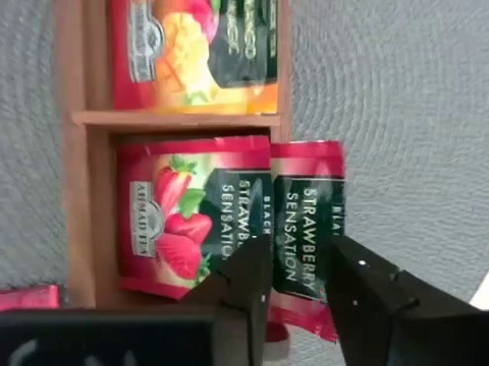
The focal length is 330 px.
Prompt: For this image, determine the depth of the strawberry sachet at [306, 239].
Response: 10.8 cm

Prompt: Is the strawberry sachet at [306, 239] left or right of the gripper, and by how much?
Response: Right: 0.3 cm

